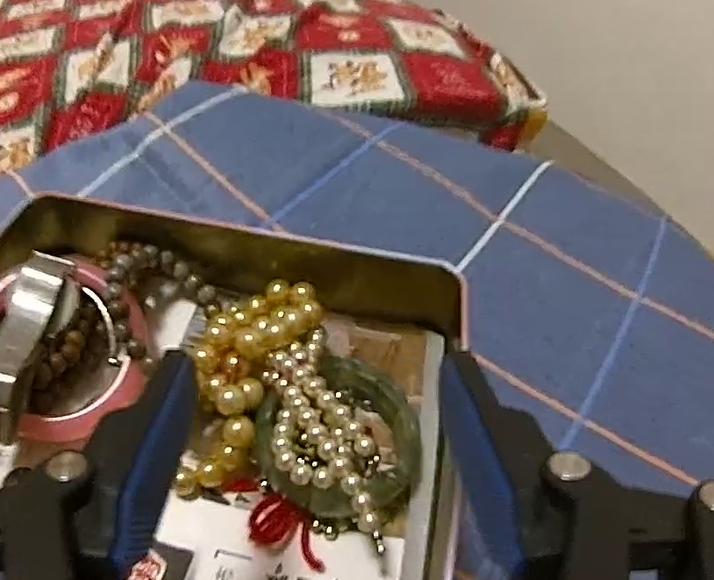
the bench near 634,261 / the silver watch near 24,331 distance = 30.7cm.
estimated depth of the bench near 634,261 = 28.5cm.
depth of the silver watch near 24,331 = 16.8cm.
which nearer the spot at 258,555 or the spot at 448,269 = The spot at 258,555.
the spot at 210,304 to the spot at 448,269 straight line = 10.5cm.
